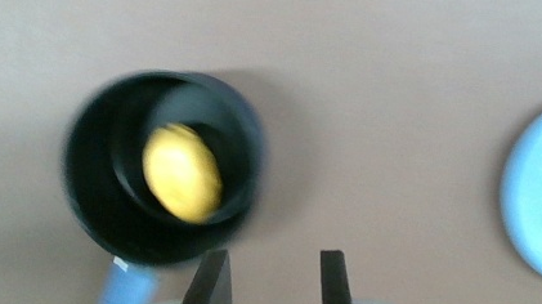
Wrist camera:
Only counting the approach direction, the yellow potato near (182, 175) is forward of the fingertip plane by 0.272 m.
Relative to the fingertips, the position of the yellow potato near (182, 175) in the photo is higher.
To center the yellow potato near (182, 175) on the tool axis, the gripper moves 0.096 m to the left and 0.043 m down.
